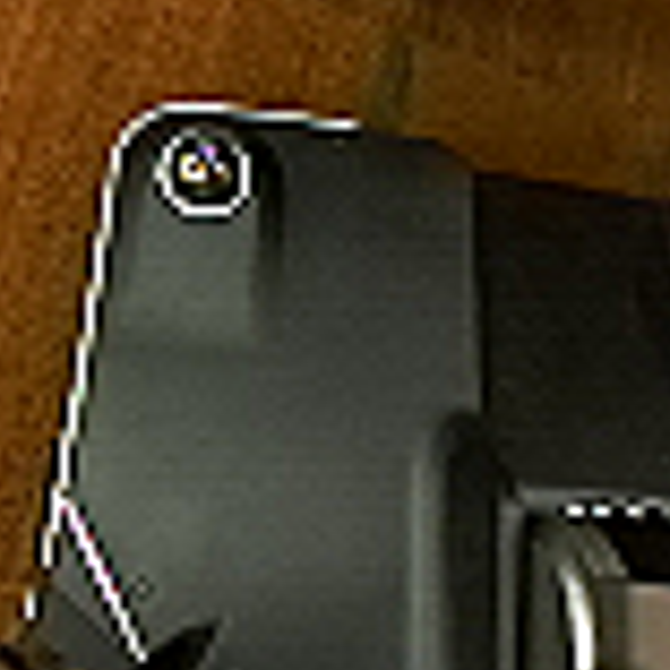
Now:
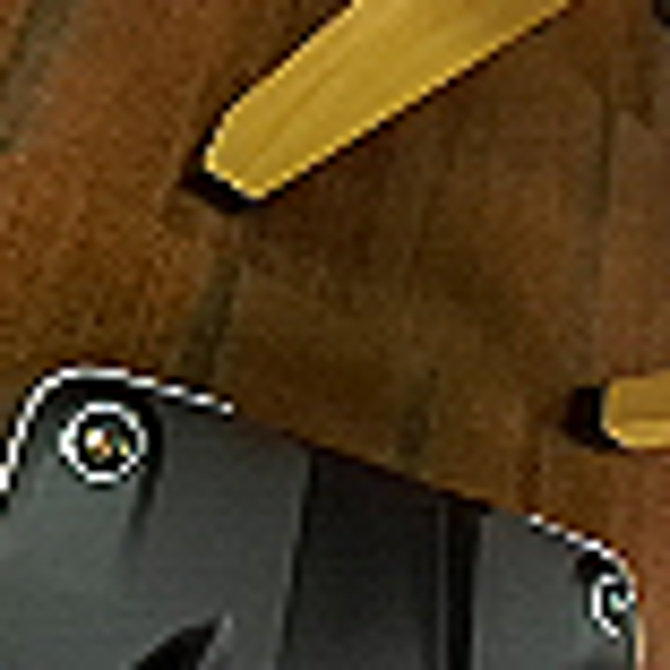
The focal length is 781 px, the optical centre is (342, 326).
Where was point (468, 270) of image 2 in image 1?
out of view
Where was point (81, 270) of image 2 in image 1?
[240, 58]
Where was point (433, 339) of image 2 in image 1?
[667, 106]
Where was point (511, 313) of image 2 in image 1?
out of view
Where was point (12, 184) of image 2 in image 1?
out of view
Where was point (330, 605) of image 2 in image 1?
[538, 329]
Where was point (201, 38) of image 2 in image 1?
out of view
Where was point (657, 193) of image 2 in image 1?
out of view
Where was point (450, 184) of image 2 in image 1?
out of view
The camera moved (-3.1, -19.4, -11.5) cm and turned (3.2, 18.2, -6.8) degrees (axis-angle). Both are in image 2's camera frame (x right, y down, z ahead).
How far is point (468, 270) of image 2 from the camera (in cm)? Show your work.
Same point in image 1: out of view, so can't triangulate
Depth by eye ~ 118.8 cm
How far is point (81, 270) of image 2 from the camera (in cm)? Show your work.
Same point in image 1: (240, 58)
Lens distortion: small
Without the rotation = (240, 58) rotated by (-3.2, -18.2, 6.8) degrees = (7, 58)
Shift in y = 58 - 270 = -212 px
Pixels from centre = 58 - 326 = -268 px
Depth = (focal length * move down - pixels from centre * move ahead) / shift = (781 * (-19.4) - (-268) * (-11.5)) / (-212) = (-15151.4 - 3082) / (-212) = -18233.4 / (-212) = 86.0 cm
